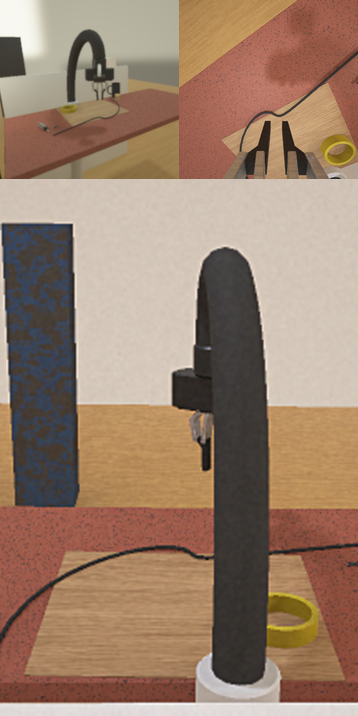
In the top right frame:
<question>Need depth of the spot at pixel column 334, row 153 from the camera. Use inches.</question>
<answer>10.6 inches.</answer>
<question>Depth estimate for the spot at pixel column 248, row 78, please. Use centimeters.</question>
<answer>22.6 centimeters.</answer>
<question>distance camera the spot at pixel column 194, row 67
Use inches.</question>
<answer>44.3 inches.</answer>
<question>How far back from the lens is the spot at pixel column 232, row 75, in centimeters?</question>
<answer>22.8 centimeters.</answer>
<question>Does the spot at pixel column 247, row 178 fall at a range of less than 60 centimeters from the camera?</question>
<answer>Yes.</answer>
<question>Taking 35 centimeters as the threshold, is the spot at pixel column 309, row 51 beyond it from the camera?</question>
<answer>No.</answer>
